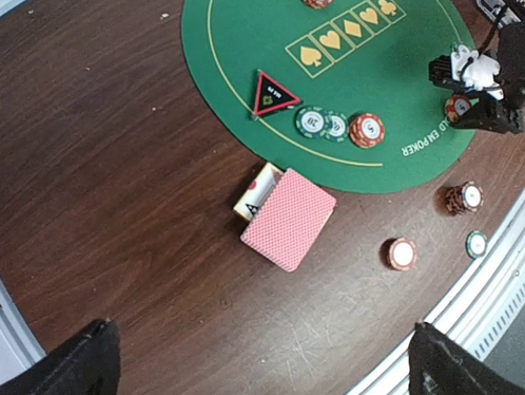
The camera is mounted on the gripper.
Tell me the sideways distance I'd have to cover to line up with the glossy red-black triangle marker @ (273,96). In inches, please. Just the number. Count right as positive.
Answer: +0.6
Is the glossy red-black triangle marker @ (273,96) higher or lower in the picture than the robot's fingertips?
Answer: higher
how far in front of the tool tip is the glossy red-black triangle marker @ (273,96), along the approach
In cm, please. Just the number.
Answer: 35.5
